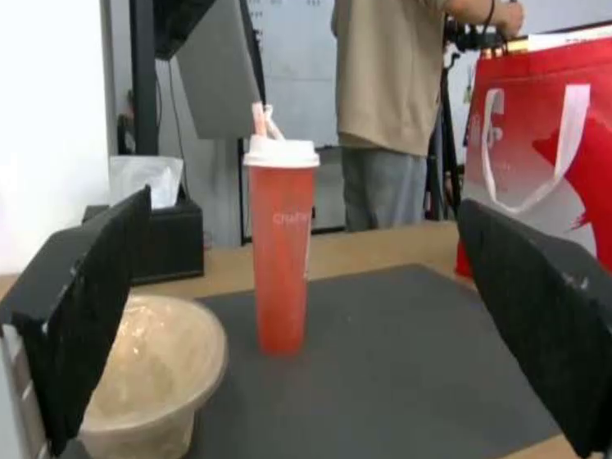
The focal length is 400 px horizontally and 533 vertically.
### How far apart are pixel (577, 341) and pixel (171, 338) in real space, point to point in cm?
37.5cm.

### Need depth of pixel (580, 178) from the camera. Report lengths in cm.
53.7cm.

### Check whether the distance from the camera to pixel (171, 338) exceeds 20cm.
Yes.

